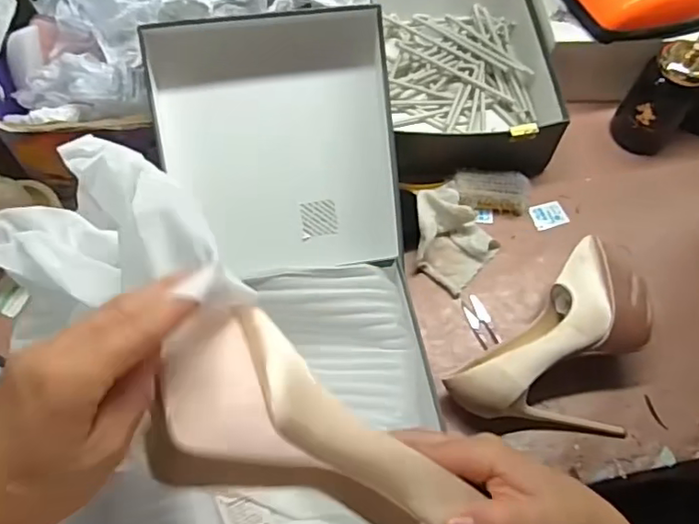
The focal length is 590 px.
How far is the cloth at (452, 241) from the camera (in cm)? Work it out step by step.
Opposite edges: (416, 193), (492, 258)
Actual size across the view ≈ 12.1 cm
Apparent size = sqrt((492 - 416)^2 + (258 - 193)^2) = 100 px
Distance = focal length * actual size / apparent size = 590 * 12.1 / 100 = 71.4 cm
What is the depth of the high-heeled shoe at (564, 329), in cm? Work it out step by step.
Opposite edges: (627, 268), (480, 417)
Actual size across the view ≈ 22.2 cm
Apparent size = sqrt((627 - 480)^2 + (417 - 268)^2) = 209 px
Distance = focal length * actual size / apparent size = 590 * 22.2 / 209 = 62.7 cm
